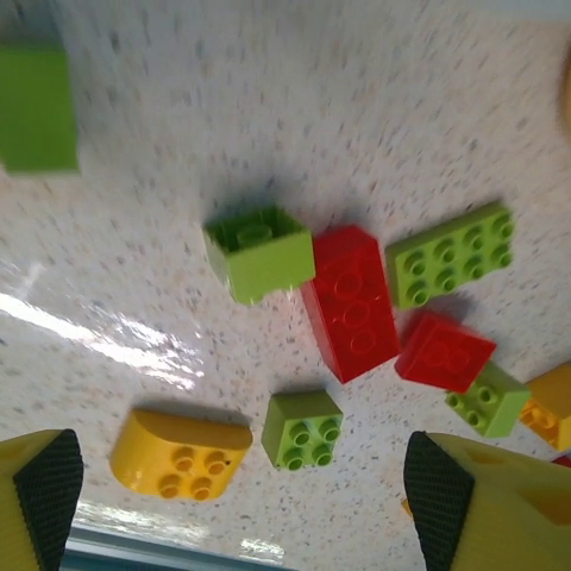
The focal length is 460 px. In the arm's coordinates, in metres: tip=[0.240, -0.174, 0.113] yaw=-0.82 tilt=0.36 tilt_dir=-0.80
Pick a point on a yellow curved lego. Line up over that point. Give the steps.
Yellow curved lego: at (180, 452)
Spot straight below the gripper: (150, 261)
Gap right in the image ≈ 0.002 m
Gap up in the image ≈ -0.084 m
Image right, in the arm's axes = (cos(yaw), sin(yaw)) = (cos(-0.82), sin(-0.82)) = (0.682, -0.731)
Image up, in the arm's axes = (-sin(yaw), cos(yaw)) = (0.731, 0.682)
Move = gap right * image right + gap up * image up = 0.002 * (0.682, -0.731) + (-0.084) * (0.731, 0.682) = (-0.060, -0.059) m
Target = tip + move = (0.240, -0.174) + (-0.060, -0.059) = (0.180, -0.233) m
Distance to move = sqrt((-0.060)^2 + (-0.059)^2) = 0.084 m
Lined up already (within 0.02 m)? 0.084 >= 0.02, so no
